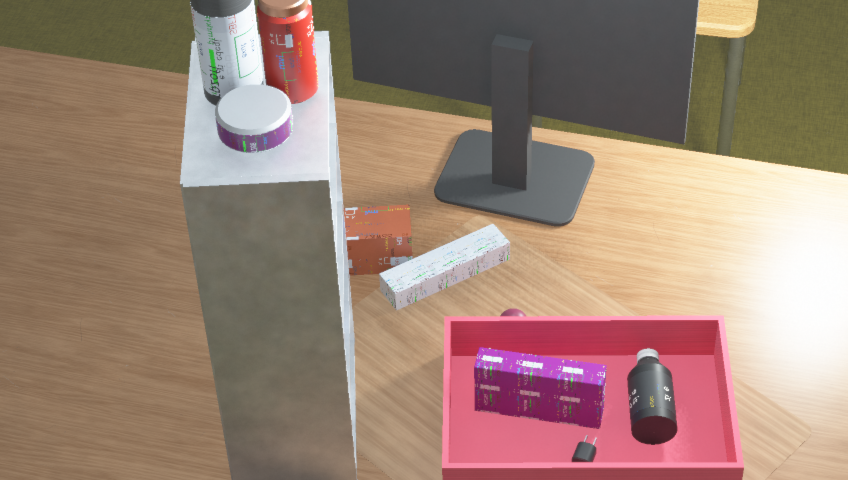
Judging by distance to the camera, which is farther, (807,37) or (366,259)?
(807,37)

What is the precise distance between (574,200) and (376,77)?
0.352 m

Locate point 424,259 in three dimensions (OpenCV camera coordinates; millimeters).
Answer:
(1, 28, 2547)

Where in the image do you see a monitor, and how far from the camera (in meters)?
[527, 76], 2.525 meters

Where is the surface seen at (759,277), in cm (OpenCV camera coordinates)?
(48.6, 5.4, 255.3)

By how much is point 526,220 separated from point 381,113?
1.113 feet

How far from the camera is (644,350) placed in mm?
2396

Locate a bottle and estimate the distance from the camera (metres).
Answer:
[651, 400], 2.313 metres

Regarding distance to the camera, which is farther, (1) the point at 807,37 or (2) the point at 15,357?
(1) the point at 807,37

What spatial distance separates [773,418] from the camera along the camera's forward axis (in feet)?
7.763

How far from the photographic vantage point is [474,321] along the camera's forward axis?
2.408 metres

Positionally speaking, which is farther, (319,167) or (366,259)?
(366,259)

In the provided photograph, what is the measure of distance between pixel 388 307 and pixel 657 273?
1.296 feet

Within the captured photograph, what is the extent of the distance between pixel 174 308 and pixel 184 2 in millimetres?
1734

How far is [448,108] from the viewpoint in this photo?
383.7 centimetres

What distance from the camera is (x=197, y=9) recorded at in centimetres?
192.1

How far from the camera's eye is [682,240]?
2611 millimetres

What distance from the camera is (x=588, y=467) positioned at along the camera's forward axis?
2223 millimetres

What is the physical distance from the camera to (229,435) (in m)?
2.218
